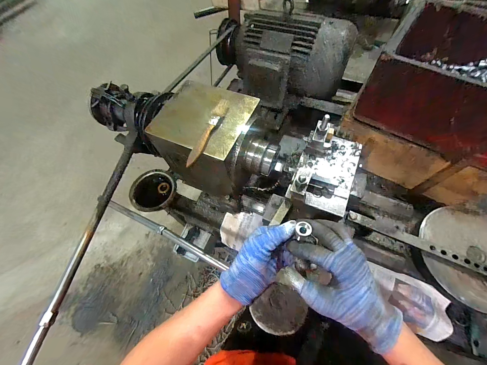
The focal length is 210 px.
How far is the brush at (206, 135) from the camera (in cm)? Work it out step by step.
Edge pixels: (225, 99), (190, 167)
True size across the line of sight ~ 13.4 cm
Size in the image = sqrt((225 - 190)**2 + (167 - 99)**2) = 76 px
Depth = focal length * true size / size in the image = 210 * 13.4 / 76 = 37.0 cm
